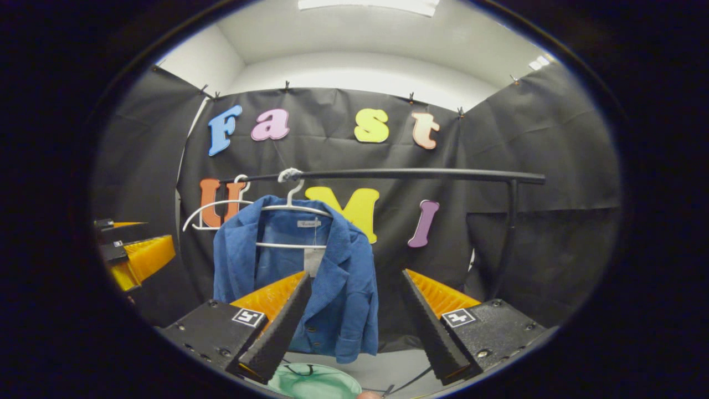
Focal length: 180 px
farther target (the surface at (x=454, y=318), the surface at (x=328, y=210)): The surface at (x=328, y=210)
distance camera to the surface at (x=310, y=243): 37.5 cm
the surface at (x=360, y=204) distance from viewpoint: 82.3 cm
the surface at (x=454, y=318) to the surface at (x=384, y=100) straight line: 114.3 cm
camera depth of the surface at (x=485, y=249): 73.2 cm
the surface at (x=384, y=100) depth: 89.6 cm
